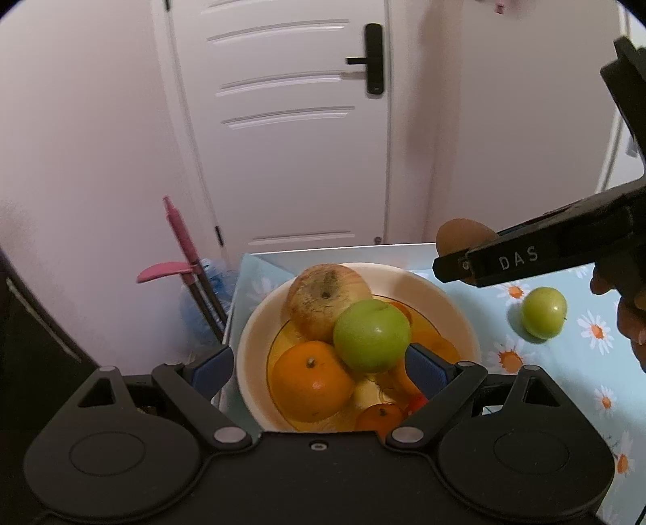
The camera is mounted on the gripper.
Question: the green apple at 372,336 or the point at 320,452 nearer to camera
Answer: The point at 320,452.

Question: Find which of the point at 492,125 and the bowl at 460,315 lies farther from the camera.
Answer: The point at 492,125.

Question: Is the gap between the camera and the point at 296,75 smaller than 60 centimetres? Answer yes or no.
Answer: No.

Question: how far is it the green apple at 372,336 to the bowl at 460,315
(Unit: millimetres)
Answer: 112 millimetres.

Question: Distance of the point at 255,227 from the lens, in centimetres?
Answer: 130.2 centimetres.

